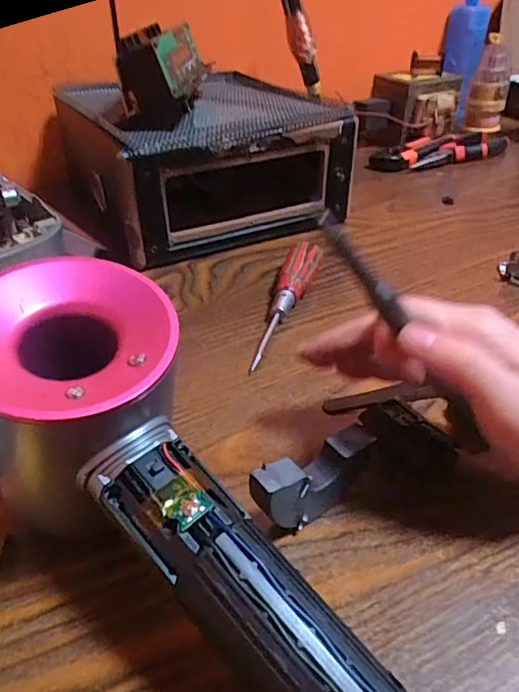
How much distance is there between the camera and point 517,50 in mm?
735

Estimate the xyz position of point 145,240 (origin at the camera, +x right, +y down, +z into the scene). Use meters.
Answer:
(-0.088, -0.082, 0.419)

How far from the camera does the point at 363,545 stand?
235 mm

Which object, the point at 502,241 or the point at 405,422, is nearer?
the point at 405,422

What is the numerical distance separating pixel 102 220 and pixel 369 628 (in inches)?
14.33

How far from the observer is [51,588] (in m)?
0.218

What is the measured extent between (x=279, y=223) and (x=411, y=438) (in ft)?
0.838

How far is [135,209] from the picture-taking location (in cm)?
40.2

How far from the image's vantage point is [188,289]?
0.411 meters

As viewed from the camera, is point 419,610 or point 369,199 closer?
point 419,610

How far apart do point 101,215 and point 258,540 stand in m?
0.348

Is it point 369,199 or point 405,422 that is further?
point 369,199

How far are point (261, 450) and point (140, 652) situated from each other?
11.0cm

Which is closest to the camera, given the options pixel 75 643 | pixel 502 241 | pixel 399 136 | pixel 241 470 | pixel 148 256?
pixel 75 643

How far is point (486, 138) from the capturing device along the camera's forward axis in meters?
0.696

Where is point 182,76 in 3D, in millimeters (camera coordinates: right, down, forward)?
(-62, -214, 429)

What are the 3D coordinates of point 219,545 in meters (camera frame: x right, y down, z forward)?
(-0.012, 0.062, 0.168)

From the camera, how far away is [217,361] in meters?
0.341

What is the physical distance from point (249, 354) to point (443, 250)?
225 mm

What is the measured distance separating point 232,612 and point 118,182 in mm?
322

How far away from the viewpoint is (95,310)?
20.7 cm

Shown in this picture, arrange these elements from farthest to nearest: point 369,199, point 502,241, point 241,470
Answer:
point 369,199
point 502,241
point 241,470

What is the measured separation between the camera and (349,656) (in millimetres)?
154
